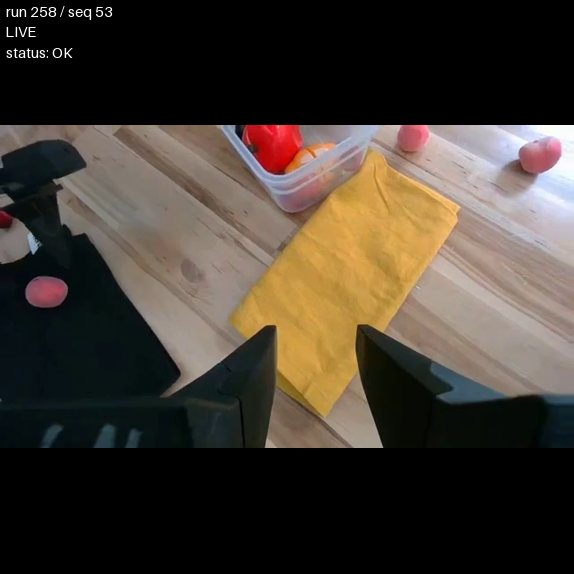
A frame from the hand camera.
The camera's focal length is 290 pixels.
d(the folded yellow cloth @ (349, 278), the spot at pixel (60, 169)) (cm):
26.8
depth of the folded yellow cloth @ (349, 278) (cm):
27.9
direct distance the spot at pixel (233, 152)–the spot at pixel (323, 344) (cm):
24.9
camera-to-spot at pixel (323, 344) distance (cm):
26.3
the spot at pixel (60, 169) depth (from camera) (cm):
24.2
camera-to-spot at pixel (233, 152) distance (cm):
34.6
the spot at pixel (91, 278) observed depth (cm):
31.4
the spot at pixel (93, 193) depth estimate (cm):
35.3
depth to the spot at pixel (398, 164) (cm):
31.7
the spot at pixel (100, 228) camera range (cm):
33.9
